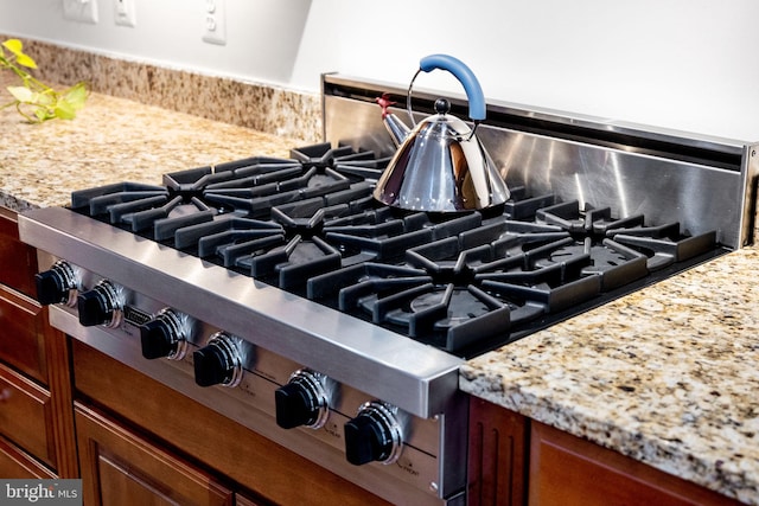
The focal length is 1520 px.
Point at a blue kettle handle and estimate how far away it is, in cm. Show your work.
Pixel: (463, 79)
Edge pixels: (433, 55), (485, 110)
Span in pixels = √((485 − 433)² + (110 − 55)²) = 76 px
True span ≈ 10.2 cm
Depth = focal length × true span ÷ span in pixels = 1520 × 10.2 ÷ 76 = 204.0 cm
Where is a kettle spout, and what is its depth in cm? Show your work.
Pixel: (393, 121)
Edge pixels: (381, 96), (402, 142)
Span in pixels = √((402 − 381)² + (142 − 96)²) = 51 px
True span ≈ 7.4 cm
Depth = focal length × true span ÷ span in pixels = 1520 × 7.4 ÷ 51 = 220.5 cm
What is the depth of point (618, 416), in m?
1.580
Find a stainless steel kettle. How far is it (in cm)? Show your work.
Pixel: (440, 153)
Edge pixels: (439, 211), (444, 55)
Span in pixels = √((444 − 439)² + (211 − 55)²) = 156 px
True span ≈ 21.3 cm
Depth = focal length × true span ÷ span in pixels = 1520 × 21.3 ÷ 156 = 207.5 cm
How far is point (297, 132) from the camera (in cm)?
271.7
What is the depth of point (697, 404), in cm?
160.2
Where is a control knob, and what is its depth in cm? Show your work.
Pixel: (374, 435)
Edge pixels: (358, 465), (388, 404)
Span in pixels = √((388 − 358)² + (465 − 404)²) = 68 px
True span ≈ 7.6 cm
Depth = focal length × true span ÷ span in pixels = 1520 × 7.6 ÷ 68 = 169.9 cm
